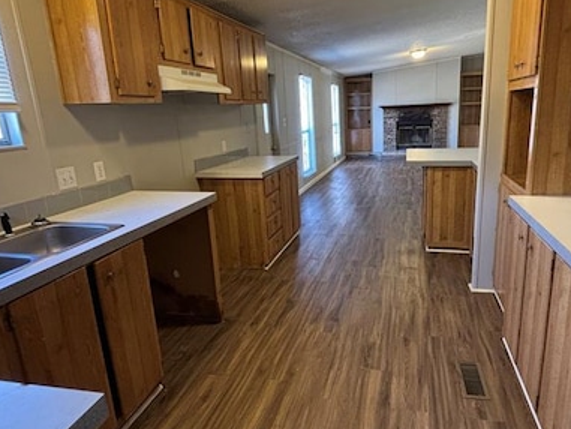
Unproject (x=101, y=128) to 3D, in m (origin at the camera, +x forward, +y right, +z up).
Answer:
(2.51, -1.11, 0.54)

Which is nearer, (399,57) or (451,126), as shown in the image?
(399,57)

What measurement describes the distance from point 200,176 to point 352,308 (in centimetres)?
176

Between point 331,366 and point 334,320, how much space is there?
0.50 m

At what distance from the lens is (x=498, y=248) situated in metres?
2.54

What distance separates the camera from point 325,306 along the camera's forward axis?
2.89 m

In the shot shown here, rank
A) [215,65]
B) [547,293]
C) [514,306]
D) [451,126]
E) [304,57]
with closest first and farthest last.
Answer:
[547,293], [514,306], [215,65], [304,57], [451,126]

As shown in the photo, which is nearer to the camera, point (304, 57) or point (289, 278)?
point (289, 278)

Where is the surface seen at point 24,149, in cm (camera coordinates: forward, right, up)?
(210, -128, 33)

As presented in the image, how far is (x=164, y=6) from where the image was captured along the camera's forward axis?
2572 millimetres

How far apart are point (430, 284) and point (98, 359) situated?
7.81ft

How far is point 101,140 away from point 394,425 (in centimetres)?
232

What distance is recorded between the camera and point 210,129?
3.82 meters

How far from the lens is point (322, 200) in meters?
6.13

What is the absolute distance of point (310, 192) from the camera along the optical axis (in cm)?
680

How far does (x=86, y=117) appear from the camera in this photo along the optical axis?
241 cm

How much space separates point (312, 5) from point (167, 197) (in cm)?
235

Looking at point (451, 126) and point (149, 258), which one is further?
point (451, 126)

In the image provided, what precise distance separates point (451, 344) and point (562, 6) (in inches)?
76.7

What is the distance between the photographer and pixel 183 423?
1.96 meters

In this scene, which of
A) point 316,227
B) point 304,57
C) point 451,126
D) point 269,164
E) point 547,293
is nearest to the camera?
point 547,293

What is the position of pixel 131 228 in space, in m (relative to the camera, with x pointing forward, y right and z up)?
(1.89, -0.70, -0.06)

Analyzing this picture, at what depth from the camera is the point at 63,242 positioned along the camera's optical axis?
81.9 inches
